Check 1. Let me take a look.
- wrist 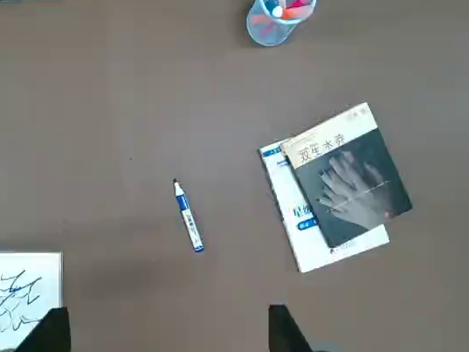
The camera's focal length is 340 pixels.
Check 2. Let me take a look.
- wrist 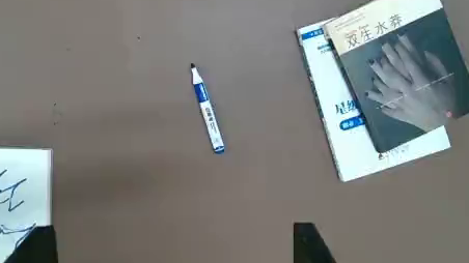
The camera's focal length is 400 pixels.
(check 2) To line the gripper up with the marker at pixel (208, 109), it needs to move 2 cm right.
